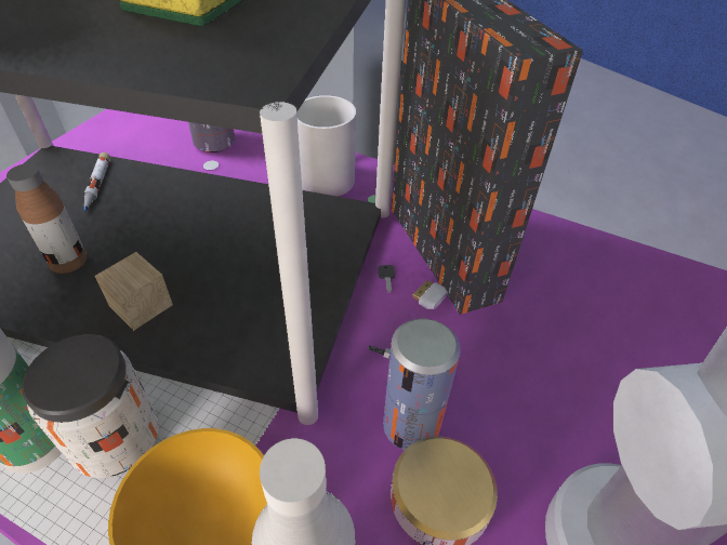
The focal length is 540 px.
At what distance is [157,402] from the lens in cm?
52.4

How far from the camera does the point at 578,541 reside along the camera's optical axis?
0.418m

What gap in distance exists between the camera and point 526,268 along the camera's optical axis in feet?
2.184

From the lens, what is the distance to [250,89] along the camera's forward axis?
0.992 feet

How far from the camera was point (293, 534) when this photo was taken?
0.267 meters

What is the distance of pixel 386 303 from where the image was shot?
62.2 cm

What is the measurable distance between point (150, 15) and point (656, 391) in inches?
15.60

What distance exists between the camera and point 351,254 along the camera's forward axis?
651 mm

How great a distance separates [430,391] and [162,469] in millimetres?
235

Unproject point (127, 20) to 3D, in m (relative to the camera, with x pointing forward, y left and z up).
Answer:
(0.366, 0.162, 0.173)

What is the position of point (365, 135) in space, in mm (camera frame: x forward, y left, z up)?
(1926, -4, 484)

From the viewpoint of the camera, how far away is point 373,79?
1821mm

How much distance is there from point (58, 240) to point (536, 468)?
1.776ft

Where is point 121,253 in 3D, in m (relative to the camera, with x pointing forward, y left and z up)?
(0.643, 0.291, 0.023)

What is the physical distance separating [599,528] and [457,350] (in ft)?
0.539

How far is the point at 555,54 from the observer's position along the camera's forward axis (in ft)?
1.345

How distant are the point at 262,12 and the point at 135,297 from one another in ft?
1.017
